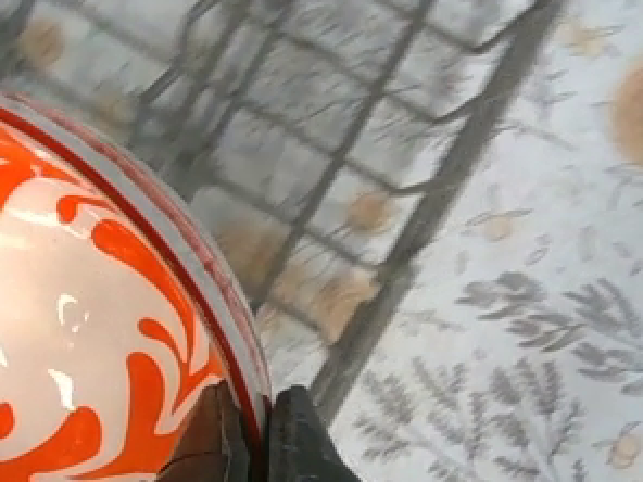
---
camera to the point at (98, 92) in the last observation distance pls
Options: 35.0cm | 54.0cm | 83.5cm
35.0cm
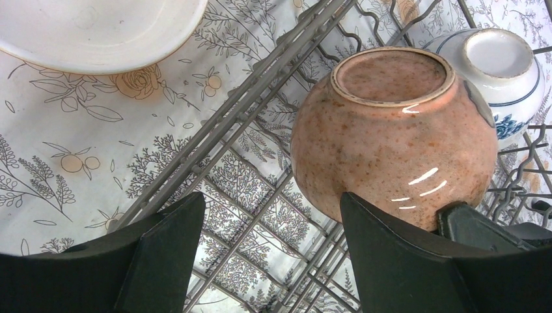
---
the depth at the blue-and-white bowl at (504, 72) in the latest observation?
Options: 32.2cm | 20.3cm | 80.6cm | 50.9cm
20.3cm
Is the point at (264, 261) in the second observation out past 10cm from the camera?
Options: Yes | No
Yes
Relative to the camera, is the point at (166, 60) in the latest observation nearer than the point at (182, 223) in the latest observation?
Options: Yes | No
No
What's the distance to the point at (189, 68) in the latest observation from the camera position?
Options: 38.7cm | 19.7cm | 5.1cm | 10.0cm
19.7cm
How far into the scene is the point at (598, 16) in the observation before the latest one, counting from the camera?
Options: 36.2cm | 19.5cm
36.2cm
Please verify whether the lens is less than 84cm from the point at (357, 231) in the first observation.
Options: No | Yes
Yes
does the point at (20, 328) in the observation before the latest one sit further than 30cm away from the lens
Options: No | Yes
No
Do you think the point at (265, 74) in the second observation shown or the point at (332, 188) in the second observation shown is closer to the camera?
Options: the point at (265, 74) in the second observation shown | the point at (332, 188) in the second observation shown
the point at (332, 188) in the second observation shown
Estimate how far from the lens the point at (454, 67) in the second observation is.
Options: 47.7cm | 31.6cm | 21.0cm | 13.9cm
21.0cm
